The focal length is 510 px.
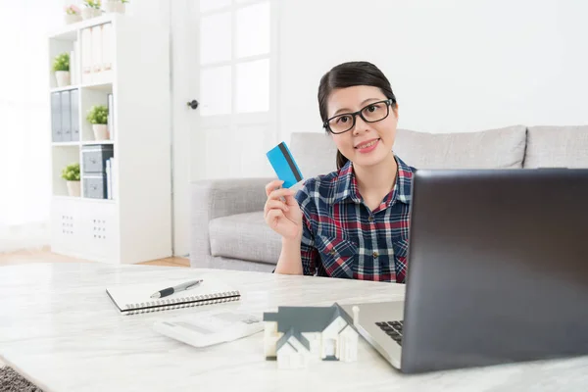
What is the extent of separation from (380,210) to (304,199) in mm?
186

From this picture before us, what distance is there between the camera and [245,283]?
93cm

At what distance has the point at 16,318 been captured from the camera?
727 millimetres

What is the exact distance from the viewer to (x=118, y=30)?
310 centimetres

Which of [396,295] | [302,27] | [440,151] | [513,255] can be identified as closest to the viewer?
[513,255]

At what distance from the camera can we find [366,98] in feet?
3.48

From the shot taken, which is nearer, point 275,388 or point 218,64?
point 275,388

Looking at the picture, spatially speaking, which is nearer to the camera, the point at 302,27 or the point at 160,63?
the point at 302,27

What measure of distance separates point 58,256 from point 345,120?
2997mm

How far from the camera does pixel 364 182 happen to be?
118cm

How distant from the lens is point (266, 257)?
2021 mm

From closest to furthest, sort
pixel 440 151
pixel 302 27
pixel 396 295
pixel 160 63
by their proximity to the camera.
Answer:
1. pixel 396 295
2. pixel 440 151
3. pixel 302 27
4. pixel 160 63

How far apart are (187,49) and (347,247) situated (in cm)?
269

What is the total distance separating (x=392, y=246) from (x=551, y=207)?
0.65m

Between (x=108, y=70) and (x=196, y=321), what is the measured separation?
291cm

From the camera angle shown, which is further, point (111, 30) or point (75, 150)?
point (75, 150)

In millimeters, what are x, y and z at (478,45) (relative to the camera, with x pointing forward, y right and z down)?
(2227, 801, -652)

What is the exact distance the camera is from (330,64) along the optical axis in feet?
8.98

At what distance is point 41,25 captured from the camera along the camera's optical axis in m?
3.63

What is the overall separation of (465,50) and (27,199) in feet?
9.90

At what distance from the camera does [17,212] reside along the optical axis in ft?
11.7

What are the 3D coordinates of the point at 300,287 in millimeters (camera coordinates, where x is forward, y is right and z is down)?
(897, 11, 160)

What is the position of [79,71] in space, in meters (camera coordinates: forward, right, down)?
(3.42, -1.43, -0.83)
